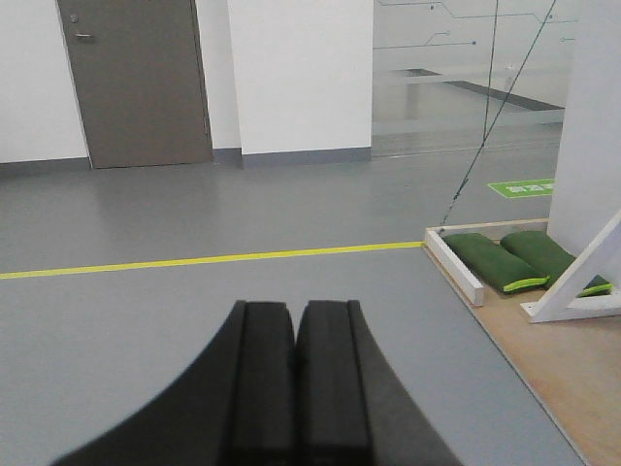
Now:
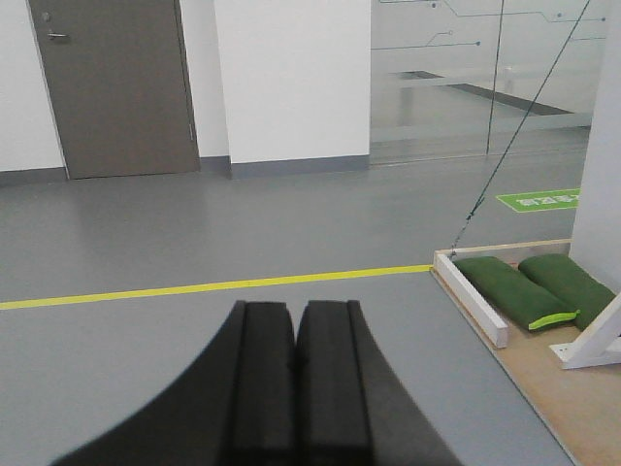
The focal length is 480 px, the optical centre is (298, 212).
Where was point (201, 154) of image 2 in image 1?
[214, 146]
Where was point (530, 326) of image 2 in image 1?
[504, 289]
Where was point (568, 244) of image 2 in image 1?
[545, 222]
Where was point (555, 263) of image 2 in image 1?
[532, 238]
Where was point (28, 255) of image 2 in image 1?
[61, 233]
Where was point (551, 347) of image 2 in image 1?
[522, 305]
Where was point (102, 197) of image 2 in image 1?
[123, 185]
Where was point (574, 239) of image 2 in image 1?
[551, 218]
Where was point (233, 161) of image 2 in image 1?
[244, 153]
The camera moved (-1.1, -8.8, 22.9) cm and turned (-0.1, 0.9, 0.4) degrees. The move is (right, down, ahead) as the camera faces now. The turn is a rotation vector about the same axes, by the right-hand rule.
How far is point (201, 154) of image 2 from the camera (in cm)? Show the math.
Match in image 1: (214, 146)
Lens distortion: small
With the camera's turn undone = (214, 146) rotated by (0.1, -0.9, -0.4) degrees = (206, 146)
Disparity in y = 146 - 154 = -8 px, too small to triangulate
Depth by eye ≈ 336.2 cm
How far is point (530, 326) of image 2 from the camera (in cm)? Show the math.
Match in image 1: (504, 289)
Lens distortion: small
With the camera's turn undone = (504, 289) rotated by (0.1, -0.9, -0.4) degrees = (496, 286)
Disparity in y = 286 - 326 = -40 px
Pixels from centre = 286 - 212 = 74 px
Depth = (focal length * move down - pixels from centre * move ahead) / disparity = (480 * (-8.8) - 74 * 22.9) / (-40) = (-4224 - 1694.6) / (-40) = -5918.6 / (-40) = 148.0 cm
